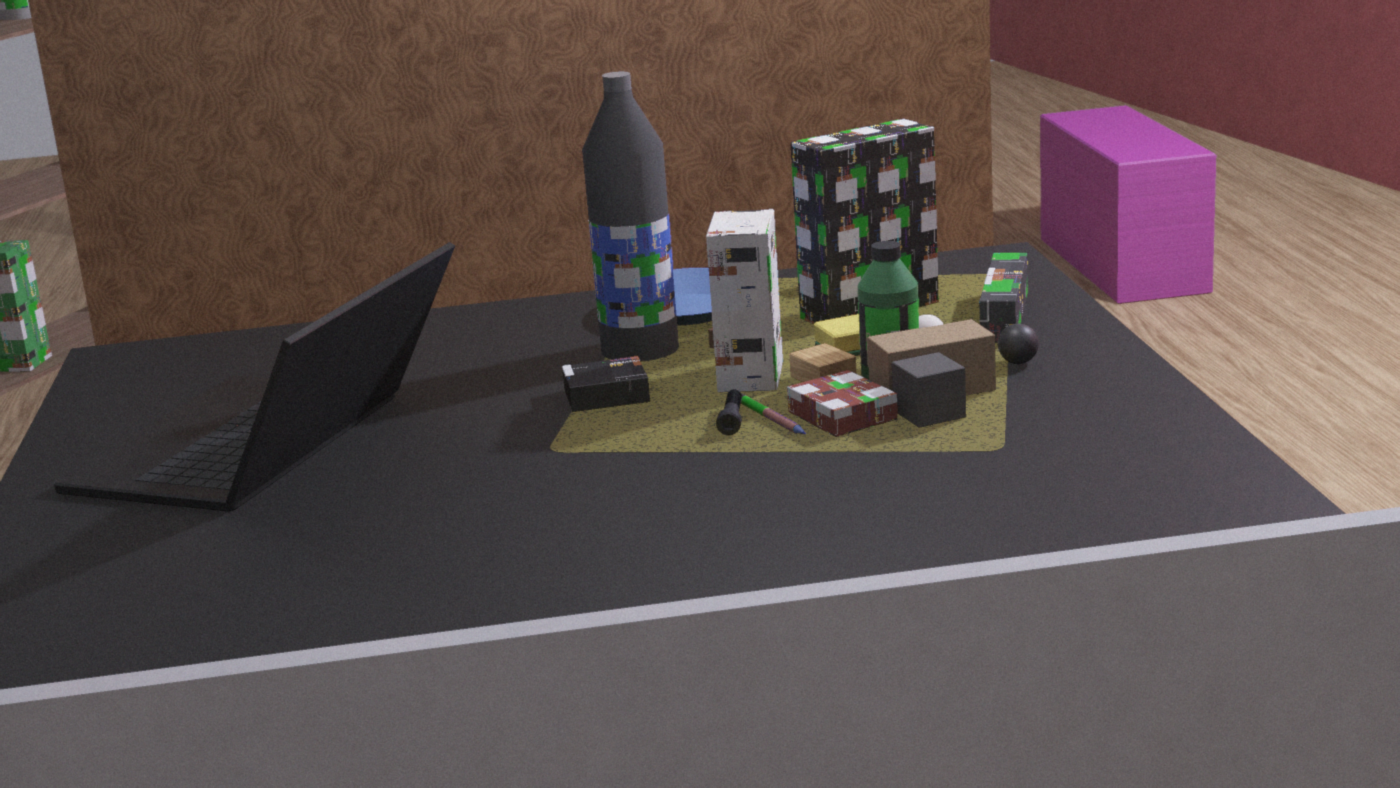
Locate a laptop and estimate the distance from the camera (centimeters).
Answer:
(293, 410), 175.8 centimeters

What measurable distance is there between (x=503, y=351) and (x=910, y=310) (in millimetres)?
488

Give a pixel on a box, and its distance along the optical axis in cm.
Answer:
(862, 210), 209.8 cm

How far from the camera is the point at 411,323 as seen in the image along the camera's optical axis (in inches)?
76.13

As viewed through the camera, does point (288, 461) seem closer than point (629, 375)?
Yes

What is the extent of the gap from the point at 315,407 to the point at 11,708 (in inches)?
27.44

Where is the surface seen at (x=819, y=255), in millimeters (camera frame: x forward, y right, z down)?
(2099, 134, -155)

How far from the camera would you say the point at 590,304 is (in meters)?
2.280

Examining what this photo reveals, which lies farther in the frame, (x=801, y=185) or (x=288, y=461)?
(x=801, y=185)

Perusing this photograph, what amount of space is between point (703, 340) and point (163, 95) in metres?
0.790

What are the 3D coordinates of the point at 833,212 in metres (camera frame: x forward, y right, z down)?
(2.078, 0.148, -0.201)

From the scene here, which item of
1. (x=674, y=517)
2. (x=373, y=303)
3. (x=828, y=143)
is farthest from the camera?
(x=828, y=143)

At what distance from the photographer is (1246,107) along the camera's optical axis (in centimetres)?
524.5

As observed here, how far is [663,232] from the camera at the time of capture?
2.039 meters

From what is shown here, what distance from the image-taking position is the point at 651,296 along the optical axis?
2047 millimetres

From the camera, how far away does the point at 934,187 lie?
2.140 meters

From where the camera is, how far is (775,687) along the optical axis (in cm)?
120.8

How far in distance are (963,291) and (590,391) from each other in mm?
528

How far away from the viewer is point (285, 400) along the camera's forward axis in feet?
5.657
